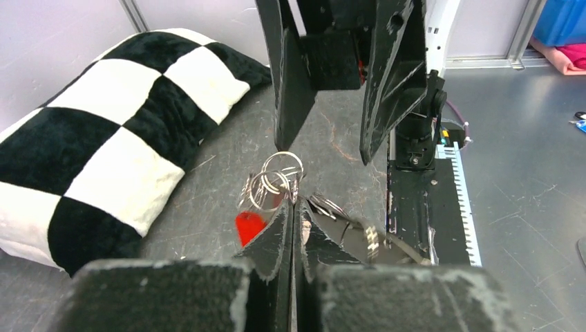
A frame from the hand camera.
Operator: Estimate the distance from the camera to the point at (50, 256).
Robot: About 43.7 cm from the camera.
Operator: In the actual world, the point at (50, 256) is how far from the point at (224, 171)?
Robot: Best guess: 31.0 cm.
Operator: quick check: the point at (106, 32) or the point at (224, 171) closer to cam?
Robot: Looks like the point at (224, 171).
